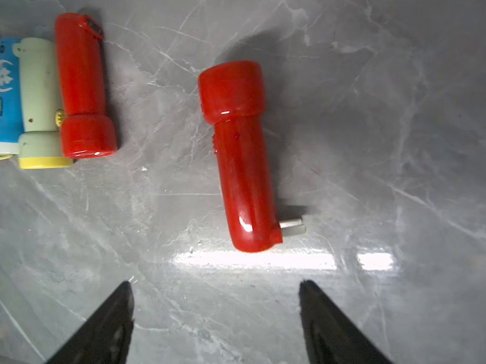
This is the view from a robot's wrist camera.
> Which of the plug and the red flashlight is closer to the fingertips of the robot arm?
The red flashlight
